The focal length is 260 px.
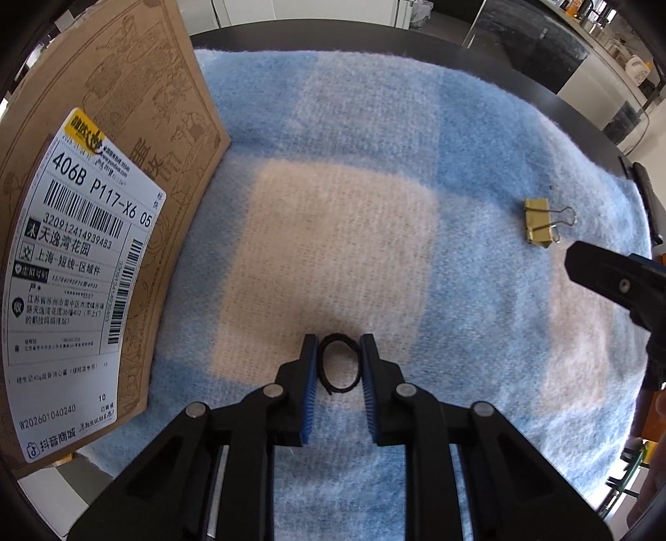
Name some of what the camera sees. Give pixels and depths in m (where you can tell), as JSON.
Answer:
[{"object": "blanket", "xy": [346, 233], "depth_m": 0.124}, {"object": "white shipping label", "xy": [79, 271]}, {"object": "brown cardboard box", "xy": [137, 124]}, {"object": "small black ring", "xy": [338, 368]}]

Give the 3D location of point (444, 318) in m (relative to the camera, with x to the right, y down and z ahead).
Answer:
(0.053, 0.021, 0.118)

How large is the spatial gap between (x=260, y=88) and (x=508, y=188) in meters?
0.183

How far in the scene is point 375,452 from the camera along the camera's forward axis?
4.15 inches

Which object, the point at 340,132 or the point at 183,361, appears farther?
the point at 340,132

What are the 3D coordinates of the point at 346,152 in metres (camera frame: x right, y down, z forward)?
(0.005, -0.069, 0.132)

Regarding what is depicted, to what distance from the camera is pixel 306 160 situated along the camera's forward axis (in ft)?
0.430

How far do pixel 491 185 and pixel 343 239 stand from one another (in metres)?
0.099

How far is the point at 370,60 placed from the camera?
0.145 meters

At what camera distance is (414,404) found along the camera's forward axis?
0.224ft

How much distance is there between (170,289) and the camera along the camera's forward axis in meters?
0.120

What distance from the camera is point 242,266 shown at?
12.1 cm

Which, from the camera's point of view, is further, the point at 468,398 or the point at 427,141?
the point at 427,141

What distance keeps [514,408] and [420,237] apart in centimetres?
11.6

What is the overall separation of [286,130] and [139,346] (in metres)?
0.149

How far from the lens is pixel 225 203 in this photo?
12.7 cm

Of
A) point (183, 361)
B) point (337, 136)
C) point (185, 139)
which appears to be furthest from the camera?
point (337, 136)

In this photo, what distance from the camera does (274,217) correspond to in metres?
0.125
